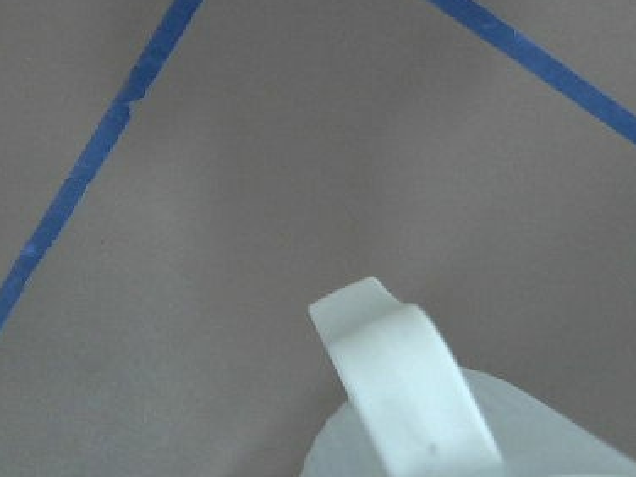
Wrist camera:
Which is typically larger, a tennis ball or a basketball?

A basketball is typically larger than a tennis ball.

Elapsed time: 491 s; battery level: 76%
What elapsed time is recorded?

491 s

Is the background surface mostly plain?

Yes, it is mostly plain.

Camera-to-spot at x=31, y=266 range? No need to be exact.

34 centimetres

How much distance separates the camera from the spot at x=235, y=120? No need to be exact.

32 centimetres

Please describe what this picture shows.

The picture shows a smooth, pale object with a raised, angled strip extending over a plain greyish-brown surface.

i need the depth for the spot at x=2, y=158
No need to be exact.

31 centimetres

Please report the distance between the lens and the point at x=401, y=391. No need to be exact.

16 centimetres

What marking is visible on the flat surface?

The surface is marked with strips of blue tape.

